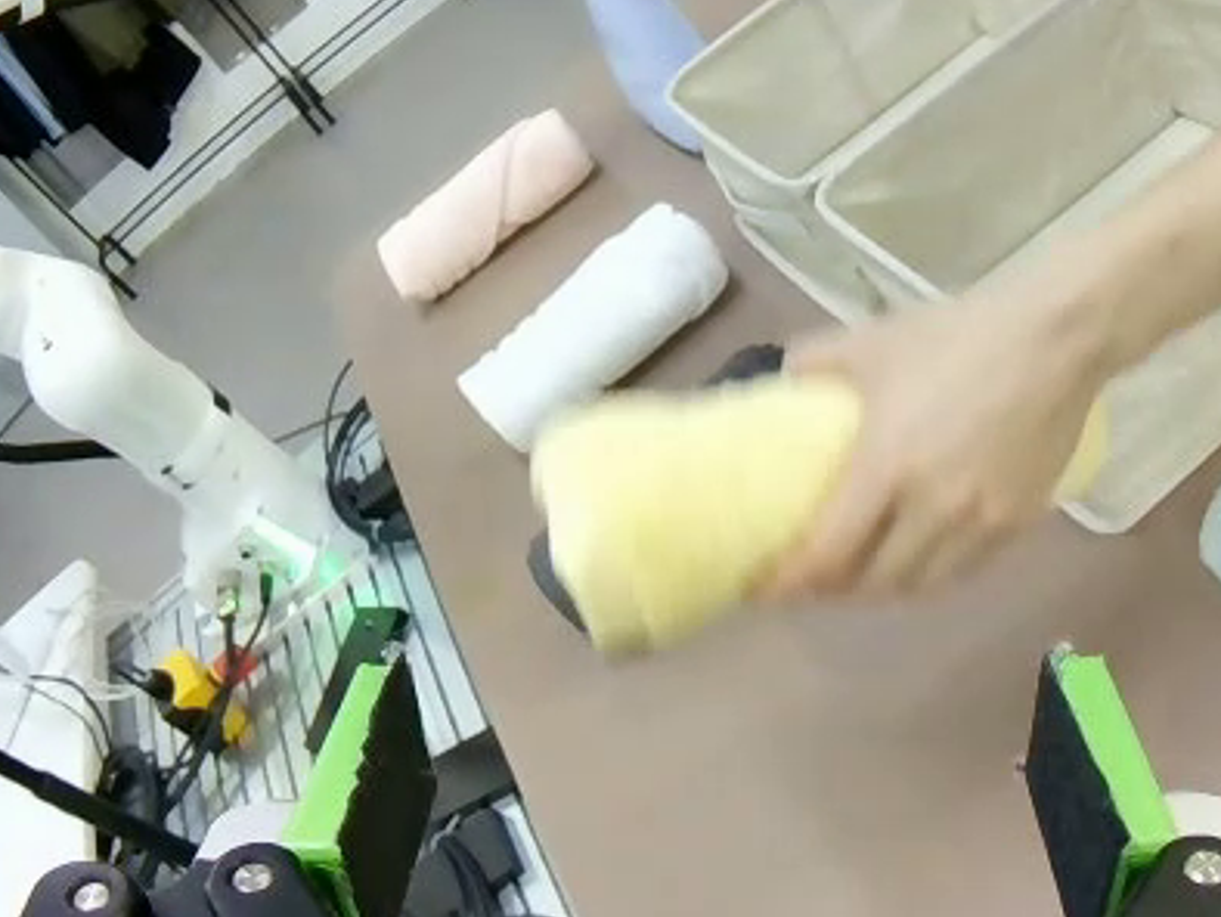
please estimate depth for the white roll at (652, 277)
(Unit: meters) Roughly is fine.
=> 0.80 meters
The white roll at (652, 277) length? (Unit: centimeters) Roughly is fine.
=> 21 centimeters
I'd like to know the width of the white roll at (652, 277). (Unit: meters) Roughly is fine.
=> 0.08 meters
